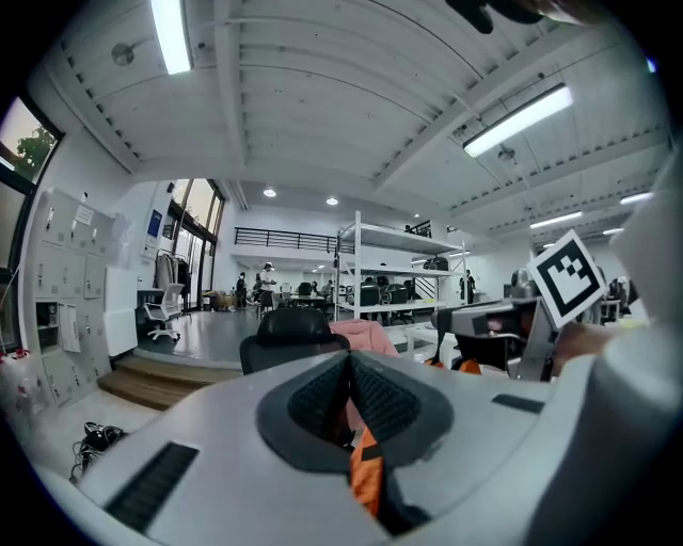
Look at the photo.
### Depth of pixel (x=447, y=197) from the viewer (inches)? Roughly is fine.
about 103 inches

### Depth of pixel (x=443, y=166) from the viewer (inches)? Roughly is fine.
about 73 inches

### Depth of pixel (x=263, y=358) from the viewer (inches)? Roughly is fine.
about 26 inches

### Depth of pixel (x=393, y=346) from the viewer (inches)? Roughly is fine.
about 55 inches

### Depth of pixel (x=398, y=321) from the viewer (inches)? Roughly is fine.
about 175 inches

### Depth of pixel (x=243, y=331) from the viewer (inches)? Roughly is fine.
about 113 inches

